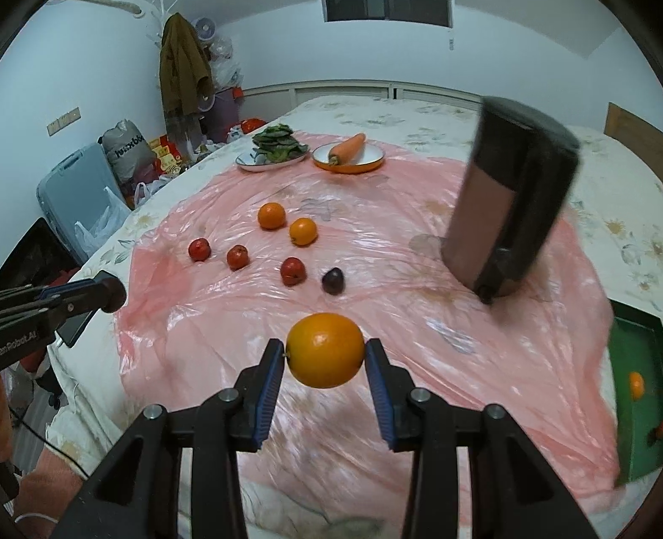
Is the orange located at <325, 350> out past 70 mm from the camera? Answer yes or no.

yes

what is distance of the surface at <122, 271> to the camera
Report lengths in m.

Looks like 0.363 m.

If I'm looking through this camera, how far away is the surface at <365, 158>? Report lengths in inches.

About 22.6 in from the camera.

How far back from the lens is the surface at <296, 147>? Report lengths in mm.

It's 608 mm away.

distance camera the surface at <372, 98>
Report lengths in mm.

It's roughly 1217 mm from the lens.

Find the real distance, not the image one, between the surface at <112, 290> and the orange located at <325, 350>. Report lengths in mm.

~170 mm

